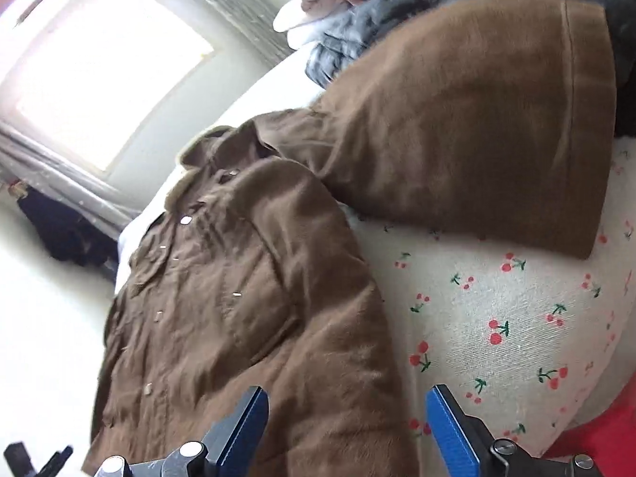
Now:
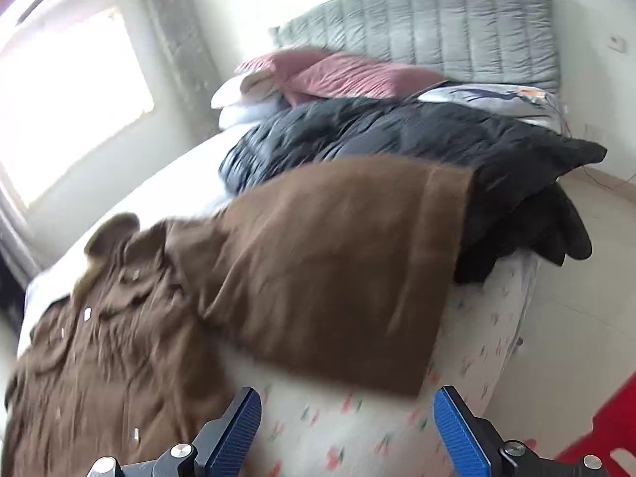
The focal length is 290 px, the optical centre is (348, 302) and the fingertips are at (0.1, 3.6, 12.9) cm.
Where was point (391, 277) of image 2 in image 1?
[548, 105]
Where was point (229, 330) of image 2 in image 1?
[352, 192]
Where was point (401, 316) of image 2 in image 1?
[567, 151]
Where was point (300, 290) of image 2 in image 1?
[439, 126]
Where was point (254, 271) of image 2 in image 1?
[375, 120]
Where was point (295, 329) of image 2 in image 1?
[437, 173]
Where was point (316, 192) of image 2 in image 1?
[434, 34]
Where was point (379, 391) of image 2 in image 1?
[543, 251]
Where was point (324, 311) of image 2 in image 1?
[471, 149]
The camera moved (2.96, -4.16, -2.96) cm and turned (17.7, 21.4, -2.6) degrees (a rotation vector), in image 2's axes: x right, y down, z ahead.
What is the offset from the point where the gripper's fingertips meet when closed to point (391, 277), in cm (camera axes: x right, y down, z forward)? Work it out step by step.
In image 1: (548, 105)
Lens distortion: too large to triangulate
Estimated depth ≈ 17.9 cm
Right of the camera = (x - centre x) · depth / focal length = (391 - 348) · 17.9 / 290 = 2.7 cm
Down from the camera = (y - centre y) · depth / focal length = (277 - 302) · 17.9 / 290 = -1.5 cm
Offset = (right, down, depth) - fingertips = (2.7, -1.5, 17.9) - (0.1, 3.6, 12.9) = (2.6, -5.1, 5.0) cm
Would the fingertips close on that exact spot? no
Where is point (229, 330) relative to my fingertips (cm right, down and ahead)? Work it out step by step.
In image 1: (352, 192)
Lens distortion: too large to triangulate
Estimated depth ≈ 23.5 cm
Right of the camera ≈ -10.3 cm
Down from the camera ≈ 2.4 cm
Offset = (right, down, depth) - fingertips = (-10.3, 2.4, 23.5) - (0.1, 3.6, 12.9) = (-10.4, -1.2, 10.6) cm
Would the fingertips close on that exact spot? no
